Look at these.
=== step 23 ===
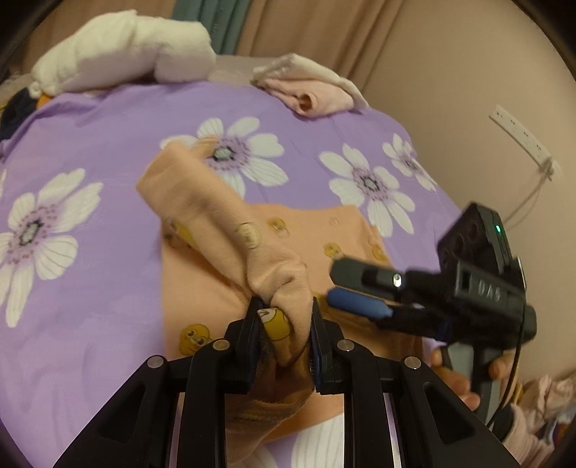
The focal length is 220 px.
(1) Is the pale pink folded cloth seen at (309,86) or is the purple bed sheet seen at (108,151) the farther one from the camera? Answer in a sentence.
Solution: Seen from the camera, of the pale pink folded cloth seen at (309,86) and the purple bed sheet seen at (108,151) the further one is the pale pink folded cloth.
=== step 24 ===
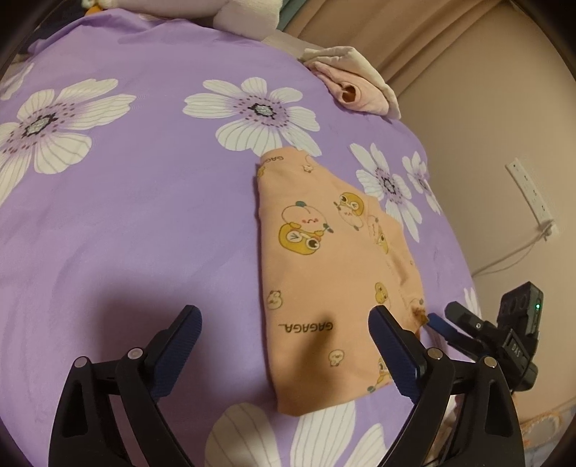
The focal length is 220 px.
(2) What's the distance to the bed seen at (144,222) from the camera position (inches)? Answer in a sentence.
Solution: Looking through the camera, the bed seen at (144,222) is about 5.3 inches away.
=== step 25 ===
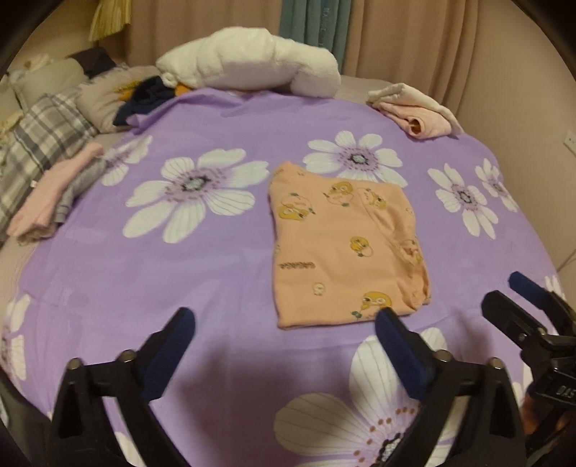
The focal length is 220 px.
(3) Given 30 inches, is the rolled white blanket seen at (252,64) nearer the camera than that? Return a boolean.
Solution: true
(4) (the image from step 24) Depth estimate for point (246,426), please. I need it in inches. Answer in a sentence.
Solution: Judging by eye, point (246,426) is 4.0 inches from the camera.
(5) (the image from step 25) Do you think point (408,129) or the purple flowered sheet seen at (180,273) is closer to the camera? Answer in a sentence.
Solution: Point (408,129) and the purple flowered sheet seen at (180,273) differ in depth, and the closer of them is the purple flowered sheet seen at (180,273).
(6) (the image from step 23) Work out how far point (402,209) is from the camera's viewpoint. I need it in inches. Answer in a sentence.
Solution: The range from the camera to point (402,209) is 15.6 inches.
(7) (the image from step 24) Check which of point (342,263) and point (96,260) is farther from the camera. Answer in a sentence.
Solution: In terms of distance to the camera, between point (342,263) and point (96,260) the larger belongs to point (342,263).
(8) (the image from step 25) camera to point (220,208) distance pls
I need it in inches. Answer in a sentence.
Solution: The z-distance from the camera to point (220,208) is 12.1 inches.
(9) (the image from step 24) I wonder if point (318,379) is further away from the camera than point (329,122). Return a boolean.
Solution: false
